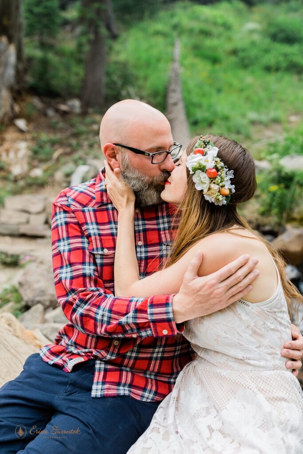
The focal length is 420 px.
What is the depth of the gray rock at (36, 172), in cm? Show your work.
Edge pixels: (29, 172), (43, 172)
Real size ≈ 30.5 cm
Size in pixels = 43 - 29 = 14 px
Depth = focal length × real size / size in pixels = 420 × 30.5 / 14 = 915.0 cm
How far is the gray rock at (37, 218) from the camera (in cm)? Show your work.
Edge pixels: (28, 221), (46, 218)
Real size ≈ 30.9 cm
Size in pixels = √((46 - 28)² + (221 - 218)²) = 18 px
Depth = focal length × real size / size in pixels = 420 × 30.9 / 18 = 721.0 cm
